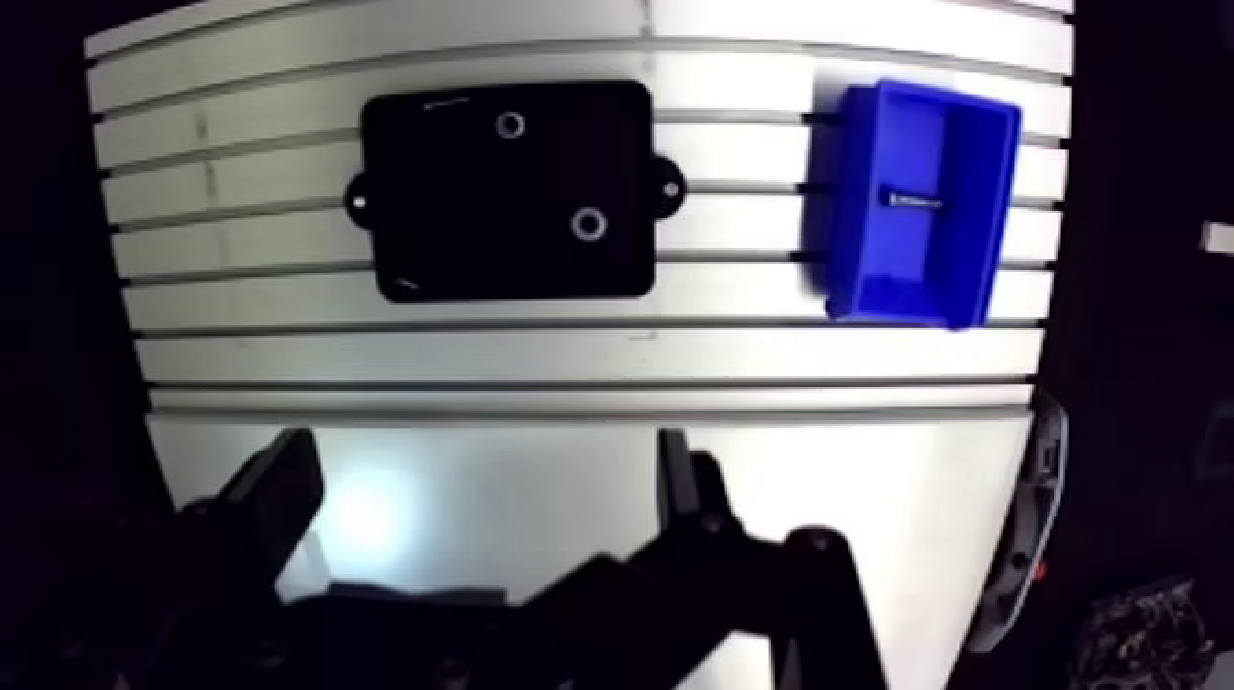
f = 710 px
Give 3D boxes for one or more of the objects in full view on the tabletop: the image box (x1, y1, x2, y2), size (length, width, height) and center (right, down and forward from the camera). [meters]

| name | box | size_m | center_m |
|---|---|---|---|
| blue plastic bin | [815, 81, 1021, 328] | [0.165, 0.112, 0.072] | [0.200, -0.094, 0.440] |

